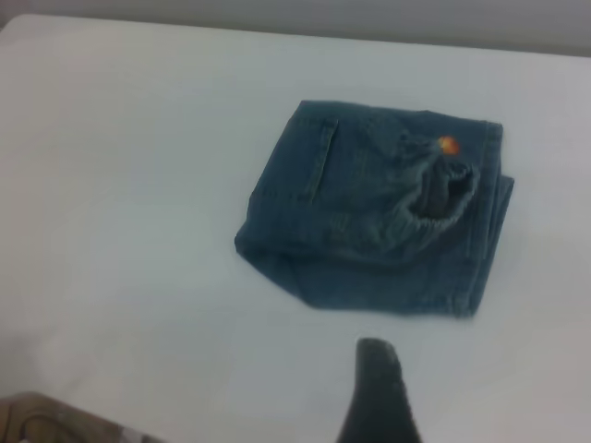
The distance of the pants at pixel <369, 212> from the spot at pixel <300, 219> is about 75 mm.
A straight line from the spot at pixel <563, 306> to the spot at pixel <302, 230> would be 268 mm long.
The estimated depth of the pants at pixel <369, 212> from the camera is 588 mm.
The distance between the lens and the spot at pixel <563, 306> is 552 mm.
